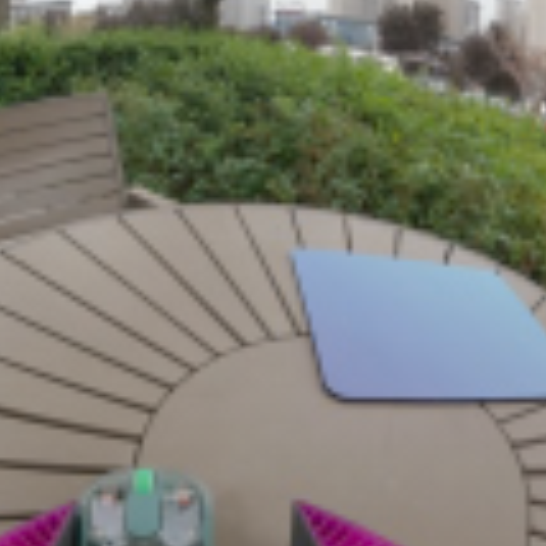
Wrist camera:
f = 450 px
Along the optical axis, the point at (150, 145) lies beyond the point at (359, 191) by 0.45 m.
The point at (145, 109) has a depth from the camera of 2.19 m.
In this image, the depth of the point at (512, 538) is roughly 0.20 m.
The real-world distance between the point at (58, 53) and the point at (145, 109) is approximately 1.44 m.
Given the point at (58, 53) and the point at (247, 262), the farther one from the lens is the point at (58, 53).
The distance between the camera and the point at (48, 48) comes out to 2.78 m.
